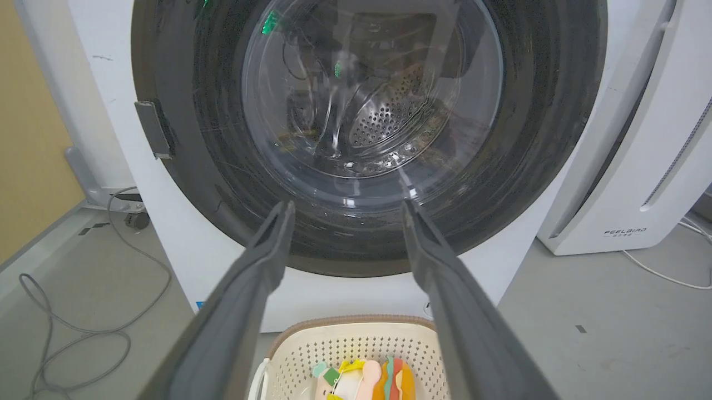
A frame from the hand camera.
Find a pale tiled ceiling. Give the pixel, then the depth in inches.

No pale tiled ceiling in view, so I can't say.

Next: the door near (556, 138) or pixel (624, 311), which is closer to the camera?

The door near (556, 138)

